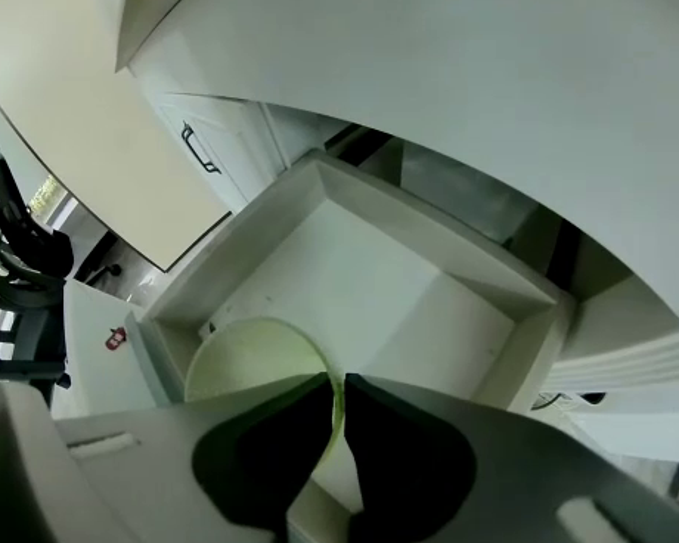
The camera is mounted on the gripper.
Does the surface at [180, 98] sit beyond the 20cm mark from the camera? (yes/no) yes
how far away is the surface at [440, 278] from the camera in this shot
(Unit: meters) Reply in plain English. In this image, the depth of the surface at [440, 278] is roughly 0.187m.
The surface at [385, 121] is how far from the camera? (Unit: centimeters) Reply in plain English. The depth of the surface at [385, 121] is 8.9cm.
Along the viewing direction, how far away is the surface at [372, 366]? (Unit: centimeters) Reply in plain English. The surface at [372, 366] lies at roughly 17.5cm from the camera.
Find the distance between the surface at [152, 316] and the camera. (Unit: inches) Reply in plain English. The distance between the lens and the surface at [152, 316] is 6.6in.
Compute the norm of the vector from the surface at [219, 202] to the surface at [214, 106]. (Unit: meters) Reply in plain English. Taking depth into account, the surface at [219, 202] and the surface at [214, 106] are 0.958m apart.
